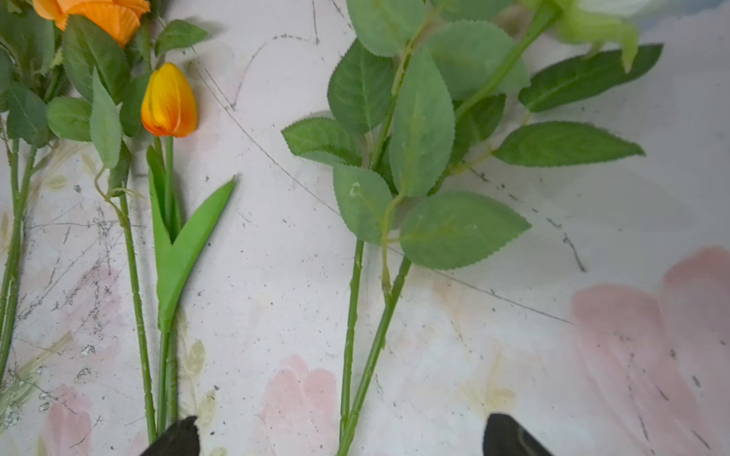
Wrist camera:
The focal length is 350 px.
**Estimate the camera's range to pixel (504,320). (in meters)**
0.185 m.

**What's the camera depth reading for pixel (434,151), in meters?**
0.160 m.

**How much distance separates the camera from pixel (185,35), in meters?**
0.237 m.

